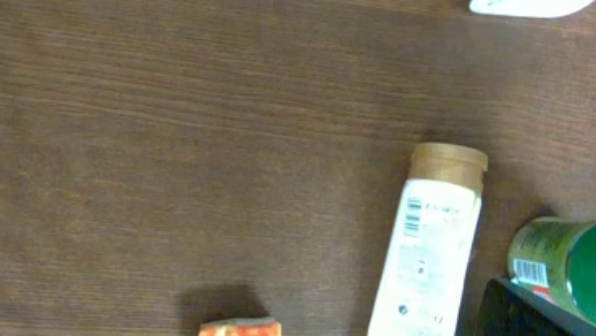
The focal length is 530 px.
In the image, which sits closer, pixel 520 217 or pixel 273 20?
pixel 273 20

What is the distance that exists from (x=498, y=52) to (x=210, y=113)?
229 mm

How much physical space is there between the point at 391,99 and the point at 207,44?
0.143m

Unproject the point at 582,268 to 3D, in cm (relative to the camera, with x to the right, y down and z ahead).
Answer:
(16.7, 5.9, 34.2)

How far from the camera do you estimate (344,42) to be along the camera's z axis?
1.299 ft

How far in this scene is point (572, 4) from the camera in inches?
16.17

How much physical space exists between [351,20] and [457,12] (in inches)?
3.41

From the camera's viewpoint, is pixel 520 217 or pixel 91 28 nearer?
pixel 91 28

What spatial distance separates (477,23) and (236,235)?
0.248 meters

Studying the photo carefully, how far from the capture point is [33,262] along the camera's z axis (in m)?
0.333

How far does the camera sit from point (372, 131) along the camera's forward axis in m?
0.396

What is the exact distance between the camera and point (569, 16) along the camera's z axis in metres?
0.442

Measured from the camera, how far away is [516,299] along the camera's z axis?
0.308ft

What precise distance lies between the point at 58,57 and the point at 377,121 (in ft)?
0.769

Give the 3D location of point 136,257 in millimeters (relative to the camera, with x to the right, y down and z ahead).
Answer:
(-110, 61, 350)

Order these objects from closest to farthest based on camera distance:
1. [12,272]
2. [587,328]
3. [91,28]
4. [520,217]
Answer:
[587,328], [12,272], [91,28], [520,217]

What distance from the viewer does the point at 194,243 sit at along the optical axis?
0.360 meters

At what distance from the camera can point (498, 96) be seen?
1.386ft

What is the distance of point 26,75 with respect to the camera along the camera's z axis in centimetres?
33.9

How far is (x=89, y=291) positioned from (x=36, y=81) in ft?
0.488

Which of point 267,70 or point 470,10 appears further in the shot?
point 470,10

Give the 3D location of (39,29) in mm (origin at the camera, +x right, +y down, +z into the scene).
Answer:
(-182, -97, 342)

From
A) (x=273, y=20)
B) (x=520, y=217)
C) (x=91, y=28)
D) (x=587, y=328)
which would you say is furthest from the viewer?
(x=520, y=217)
